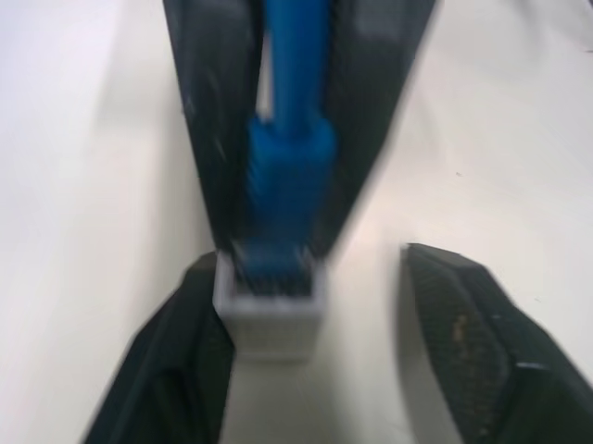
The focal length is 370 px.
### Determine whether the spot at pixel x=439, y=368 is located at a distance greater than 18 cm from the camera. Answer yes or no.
No

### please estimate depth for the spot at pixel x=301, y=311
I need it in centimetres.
Approximately 7.0 cm

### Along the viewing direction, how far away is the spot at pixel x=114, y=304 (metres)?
Approximately 0.099 m

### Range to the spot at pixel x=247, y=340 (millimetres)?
Approximately 80 mm

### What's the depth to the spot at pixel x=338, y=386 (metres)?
Approximately 0.090 m

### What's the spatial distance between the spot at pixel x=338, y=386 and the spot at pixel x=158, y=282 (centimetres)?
Approximately 5.6 cm

